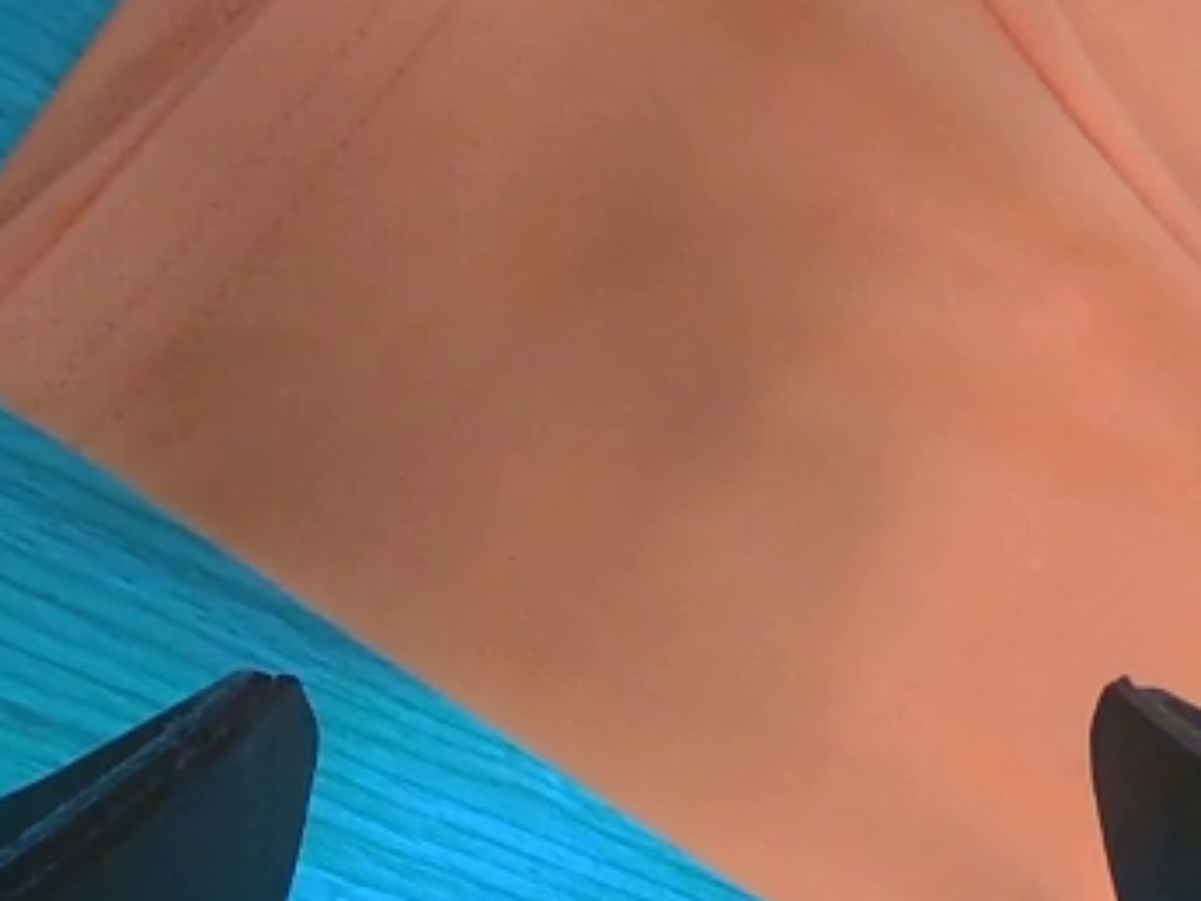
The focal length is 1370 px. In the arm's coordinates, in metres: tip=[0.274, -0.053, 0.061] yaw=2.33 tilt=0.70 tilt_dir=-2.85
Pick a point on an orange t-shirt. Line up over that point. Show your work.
Orange t-shirt: at (816, 238)
Going straight down, the gripper lands at: (579, 590)
Offset right in the picture ≈ 0.035 m
Offset up in the picture ≈ 0.048 m
Picture right, in the arm's axes = (cos(yaw), sin(yaw)) = (cos(2.33), sin(2.33)) = (-0.688, 0.725)
Picture up, in the arm's axes = (-sin(yaw), cos(yaw)) = (-0.725, -0.688)
Move = offset right × picture right + offset up × picture up = 0.035 × (-0.688, 0.725) + 0.048 × (-0.725, -0.688) = (-0.059, -0.008) m
New position = tip + move = (0.274, -0.053) + (-0.059, -0.008) = (0.215, -0.061) m
Distance to move = √((-0.059)² + (-0.008)²) = 0.060 m
Already lined up (within 0.02 m)? 0.060 ≥ 0.02, so no
